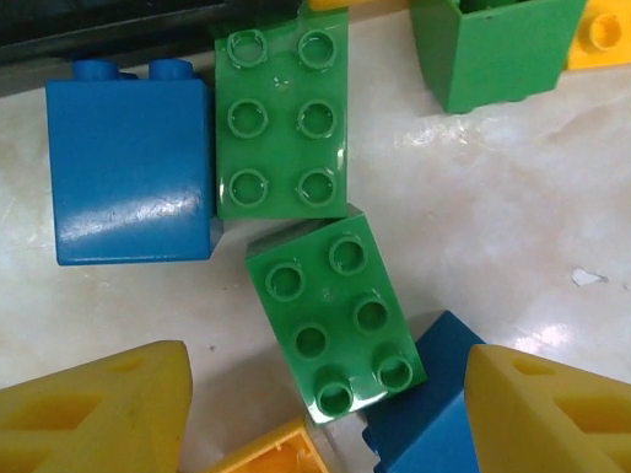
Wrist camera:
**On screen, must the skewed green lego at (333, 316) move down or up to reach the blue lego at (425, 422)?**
down

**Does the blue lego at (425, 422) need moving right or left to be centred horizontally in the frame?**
left

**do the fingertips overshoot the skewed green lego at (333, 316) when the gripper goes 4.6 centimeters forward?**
yes

